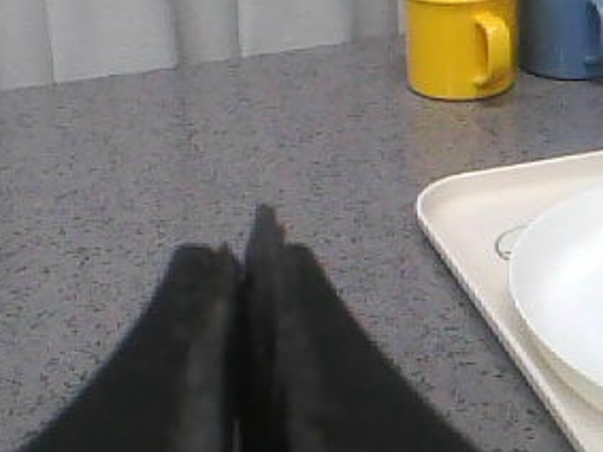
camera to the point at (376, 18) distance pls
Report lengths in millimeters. 799 millimeters
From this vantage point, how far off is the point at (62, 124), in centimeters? 67.7 centimeters
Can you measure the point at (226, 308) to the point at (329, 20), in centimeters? 69.5 centimeters
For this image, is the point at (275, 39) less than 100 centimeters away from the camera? yes
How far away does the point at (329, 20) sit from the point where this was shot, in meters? 0.778 meters
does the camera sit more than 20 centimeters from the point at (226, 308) no
